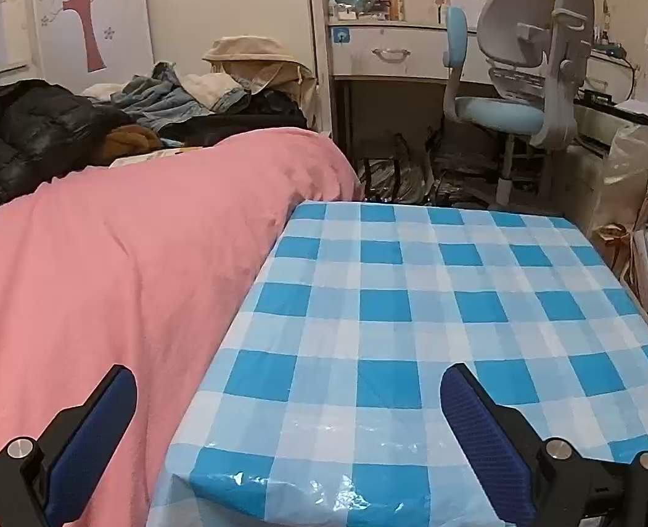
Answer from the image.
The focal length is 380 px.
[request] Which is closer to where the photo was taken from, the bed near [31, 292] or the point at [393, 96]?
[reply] the bed near [31, 292]
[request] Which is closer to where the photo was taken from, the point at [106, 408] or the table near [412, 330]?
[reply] the point at [106, 408]
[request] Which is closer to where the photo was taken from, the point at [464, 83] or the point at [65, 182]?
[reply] the point at [65, 182]
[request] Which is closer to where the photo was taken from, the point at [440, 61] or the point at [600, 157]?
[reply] the point at [600, 157]
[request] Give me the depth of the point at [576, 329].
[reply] 35.2 cm
